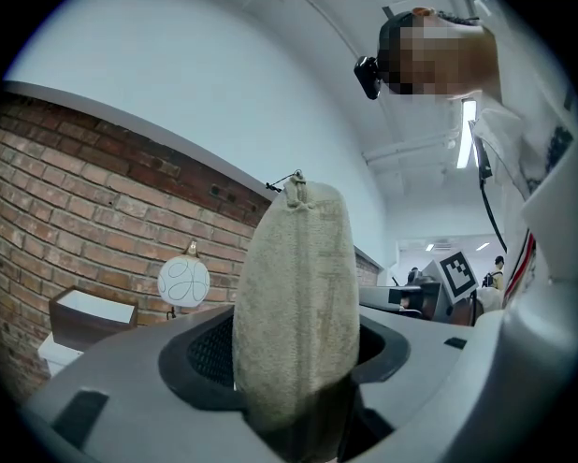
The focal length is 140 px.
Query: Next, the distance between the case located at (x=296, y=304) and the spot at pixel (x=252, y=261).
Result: 3.7 cm
